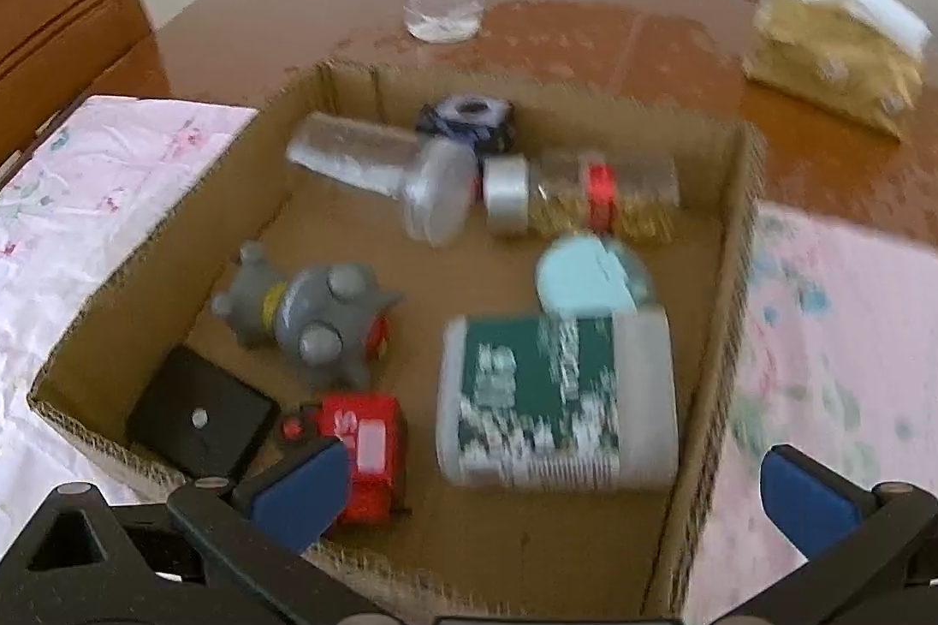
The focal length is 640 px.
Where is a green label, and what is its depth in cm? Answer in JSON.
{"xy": [538, 385], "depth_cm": 22.2}
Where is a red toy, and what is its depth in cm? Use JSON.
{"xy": [367, 420], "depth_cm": 23.1}
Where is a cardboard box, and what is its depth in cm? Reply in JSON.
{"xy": [596, 556], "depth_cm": 23.0}
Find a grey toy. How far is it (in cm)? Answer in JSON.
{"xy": [324, 316], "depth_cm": 24.6}
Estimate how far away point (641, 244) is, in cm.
32.9
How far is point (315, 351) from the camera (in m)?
0.241
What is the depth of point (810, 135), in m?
0.421
